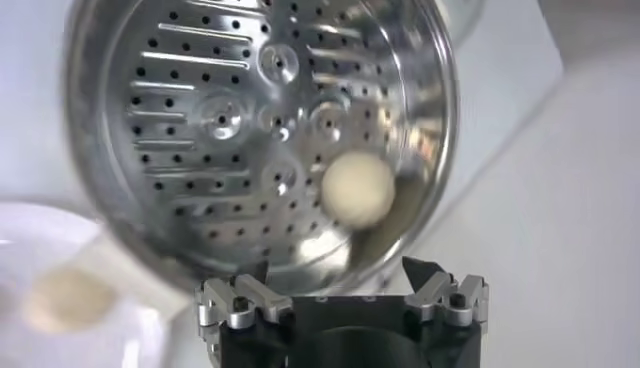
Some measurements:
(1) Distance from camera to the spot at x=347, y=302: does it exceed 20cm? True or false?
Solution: false
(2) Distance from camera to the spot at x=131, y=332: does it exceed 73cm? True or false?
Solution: false
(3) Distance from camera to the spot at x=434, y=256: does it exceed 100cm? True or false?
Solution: false
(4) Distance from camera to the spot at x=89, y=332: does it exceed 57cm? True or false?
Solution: false
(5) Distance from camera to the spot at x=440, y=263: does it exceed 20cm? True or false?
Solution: true
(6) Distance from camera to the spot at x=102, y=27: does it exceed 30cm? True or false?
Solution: false
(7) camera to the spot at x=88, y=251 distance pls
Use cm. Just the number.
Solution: 22.6
